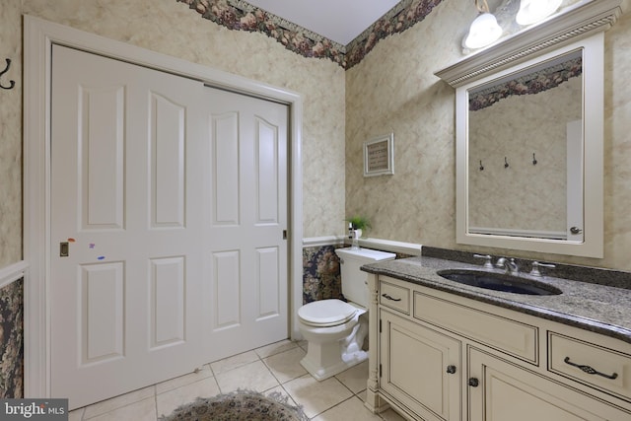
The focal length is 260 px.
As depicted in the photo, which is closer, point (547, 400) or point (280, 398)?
point (547, 400)

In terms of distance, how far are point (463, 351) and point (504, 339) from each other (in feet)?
0.62

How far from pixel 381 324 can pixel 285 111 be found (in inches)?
72.9

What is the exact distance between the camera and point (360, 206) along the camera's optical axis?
248cm

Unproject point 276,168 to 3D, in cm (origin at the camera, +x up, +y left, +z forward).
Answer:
(37, 34, 227)

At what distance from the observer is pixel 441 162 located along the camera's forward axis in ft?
5.94

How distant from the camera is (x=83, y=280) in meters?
1.55

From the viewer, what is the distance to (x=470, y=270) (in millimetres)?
1468

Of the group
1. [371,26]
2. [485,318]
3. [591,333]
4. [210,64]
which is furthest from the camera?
[371,26]

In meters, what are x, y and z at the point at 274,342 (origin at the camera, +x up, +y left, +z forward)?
(-1.15, 0.36, 2.28)

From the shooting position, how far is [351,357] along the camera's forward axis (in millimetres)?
2012

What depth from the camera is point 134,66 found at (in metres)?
1.67

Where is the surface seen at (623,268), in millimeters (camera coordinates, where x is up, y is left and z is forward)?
(-255, -1352, 1146)

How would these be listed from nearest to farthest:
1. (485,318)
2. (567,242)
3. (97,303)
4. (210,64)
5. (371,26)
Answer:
(485,318)
(567,242)
(97,303)
(210,64)
(371,26)

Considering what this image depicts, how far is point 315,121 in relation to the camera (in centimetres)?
245

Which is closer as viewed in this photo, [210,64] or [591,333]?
[591,333]

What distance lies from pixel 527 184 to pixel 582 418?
106cm

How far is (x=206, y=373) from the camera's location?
187 cm

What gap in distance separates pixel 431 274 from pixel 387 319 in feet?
1.17

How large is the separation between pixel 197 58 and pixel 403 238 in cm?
204

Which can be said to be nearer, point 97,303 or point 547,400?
point 547,400

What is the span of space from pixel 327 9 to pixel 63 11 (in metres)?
1.73

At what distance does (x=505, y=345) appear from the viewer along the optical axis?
39.3 inches
